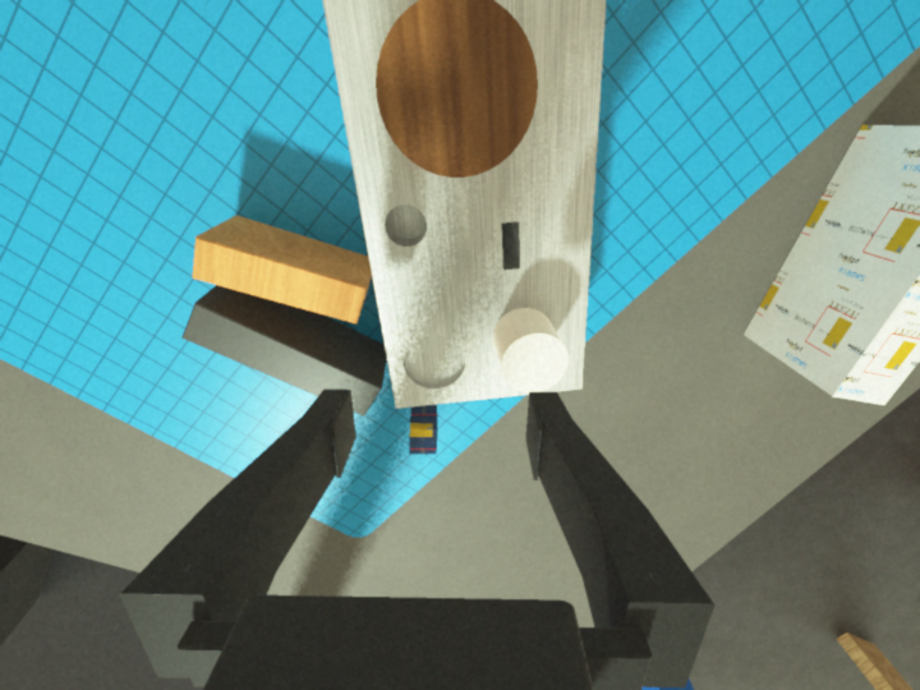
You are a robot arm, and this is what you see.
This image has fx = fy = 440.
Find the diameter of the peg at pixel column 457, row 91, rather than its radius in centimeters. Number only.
5.4
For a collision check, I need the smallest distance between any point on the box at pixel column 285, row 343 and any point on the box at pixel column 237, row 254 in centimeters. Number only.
1.3
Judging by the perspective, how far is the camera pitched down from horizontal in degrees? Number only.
62
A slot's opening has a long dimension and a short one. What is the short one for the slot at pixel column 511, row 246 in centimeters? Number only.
0.9
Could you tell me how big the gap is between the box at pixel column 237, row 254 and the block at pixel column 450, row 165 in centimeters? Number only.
0.6
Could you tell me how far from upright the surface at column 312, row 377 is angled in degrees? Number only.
90
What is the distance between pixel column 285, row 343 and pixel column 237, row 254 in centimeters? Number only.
5.2
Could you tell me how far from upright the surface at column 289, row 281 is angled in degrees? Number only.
90
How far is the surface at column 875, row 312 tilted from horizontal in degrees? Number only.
90
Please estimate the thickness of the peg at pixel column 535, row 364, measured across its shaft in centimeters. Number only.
3.2
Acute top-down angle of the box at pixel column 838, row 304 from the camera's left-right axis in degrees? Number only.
78
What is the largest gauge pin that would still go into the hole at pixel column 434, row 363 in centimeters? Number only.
3.4
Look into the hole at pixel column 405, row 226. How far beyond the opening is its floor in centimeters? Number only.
1.4
